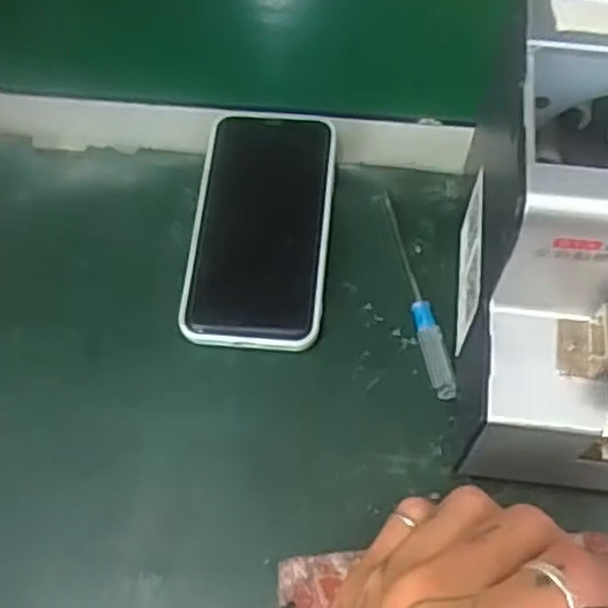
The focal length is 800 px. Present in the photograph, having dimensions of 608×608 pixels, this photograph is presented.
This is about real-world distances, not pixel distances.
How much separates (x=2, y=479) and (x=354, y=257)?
216mm

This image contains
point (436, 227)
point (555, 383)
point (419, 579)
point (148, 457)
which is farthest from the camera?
point (436, 227)

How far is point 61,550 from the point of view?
0.378m

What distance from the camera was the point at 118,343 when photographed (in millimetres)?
430

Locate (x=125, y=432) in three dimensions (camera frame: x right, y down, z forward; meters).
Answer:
(-0.090, 0.065, 0.405)

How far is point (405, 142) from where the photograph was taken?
0.494 metres

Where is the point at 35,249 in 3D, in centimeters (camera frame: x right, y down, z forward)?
(-15.0, -3.0, 44.9)

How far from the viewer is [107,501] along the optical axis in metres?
0.391

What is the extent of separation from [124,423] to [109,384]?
2.4cm

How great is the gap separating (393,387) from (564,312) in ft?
0.341

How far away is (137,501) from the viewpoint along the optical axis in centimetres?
39.1

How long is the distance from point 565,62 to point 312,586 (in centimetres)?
24.2

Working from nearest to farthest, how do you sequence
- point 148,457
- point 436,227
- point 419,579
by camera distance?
point 419,579
point 148,457
point 436,227

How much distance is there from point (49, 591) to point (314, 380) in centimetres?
16.2

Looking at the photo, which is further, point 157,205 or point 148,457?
point 157,205

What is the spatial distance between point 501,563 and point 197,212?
25.8 cm

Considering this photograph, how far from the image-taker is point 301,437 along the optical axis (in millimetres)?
405

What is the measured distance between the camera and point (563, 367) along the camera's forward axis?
0.329 m

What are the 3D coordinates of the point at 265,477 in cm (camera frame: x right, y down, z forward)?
(-1.9, 8.5, 39.6)

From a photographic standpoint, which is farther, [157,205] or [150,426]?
[157,205]

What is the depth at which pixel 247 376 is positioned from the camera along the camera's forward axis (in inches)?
16.47

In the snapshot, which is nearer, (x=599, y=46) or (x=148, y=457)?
(x=599, y=46)

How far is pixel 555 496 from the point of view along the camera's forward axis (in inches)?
14.74
